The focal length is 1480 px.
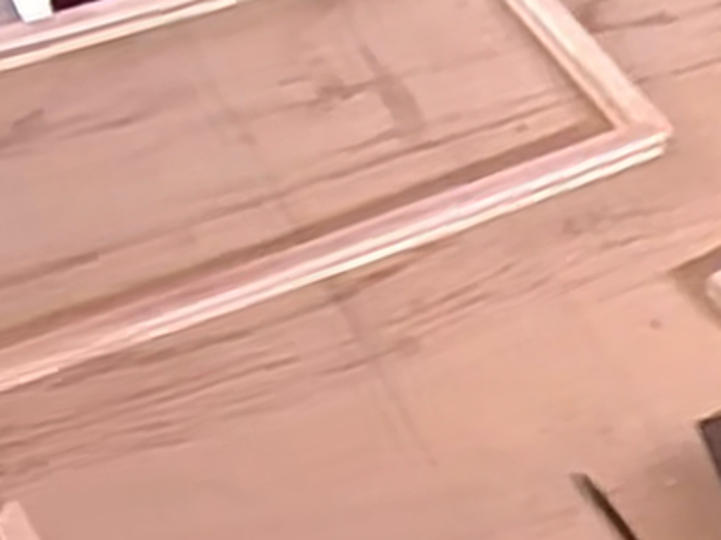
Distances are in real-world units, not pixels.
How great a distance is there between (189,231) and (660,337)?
0.34 m

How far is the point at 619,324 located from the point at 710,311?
67 mm

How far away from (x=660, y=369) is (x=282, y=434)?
0.26 meters

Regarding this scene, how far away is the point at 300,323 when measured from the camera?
103.4 centimetres

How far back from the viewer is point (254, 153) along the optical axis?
112.0cm

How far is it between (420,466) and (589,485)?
0.11 m

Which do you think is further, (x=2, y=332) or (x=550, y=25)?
(x=550, y=25)

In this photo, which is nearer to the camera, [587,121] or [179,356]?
[179,356]

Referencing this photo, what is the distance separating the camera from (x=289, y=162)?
1.12m

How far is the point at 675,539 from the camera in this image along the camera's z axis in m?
0.92

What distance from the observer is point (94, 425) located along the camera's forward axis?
97.8 cm

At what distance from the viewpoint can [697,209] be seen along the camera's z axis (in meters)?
1.09

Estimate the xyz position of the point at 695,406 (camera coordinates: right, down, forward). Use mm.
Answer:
(227, 93, 986)

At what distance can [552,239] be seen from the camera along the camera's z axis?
108.3 centimetres

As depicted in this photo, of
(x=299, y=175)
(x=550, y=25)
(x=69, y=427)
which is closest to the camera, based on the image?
(x=69, y=427)

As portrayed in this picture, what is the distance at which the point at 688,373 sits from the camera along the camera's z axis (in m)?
1.00

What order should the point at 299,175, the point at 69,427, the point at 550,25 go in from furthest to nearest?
the point at 550,25 > the point at 299,175 > the point at 69,427

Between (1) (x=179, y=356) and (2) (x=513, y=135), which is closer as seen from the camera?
(1) (x=179, y=356)

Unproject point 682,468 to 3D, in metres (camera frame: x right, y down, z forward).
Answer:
(0.213, 0.131, 0.961)

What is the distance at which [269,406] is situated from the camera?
997mm

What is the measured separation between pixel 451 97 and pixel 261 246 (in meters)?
0.21

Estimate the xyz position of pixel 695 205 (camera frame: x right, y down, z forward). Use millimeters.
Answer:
(251, -49, 1093)

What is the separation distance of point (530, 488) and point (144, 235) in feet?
1.10
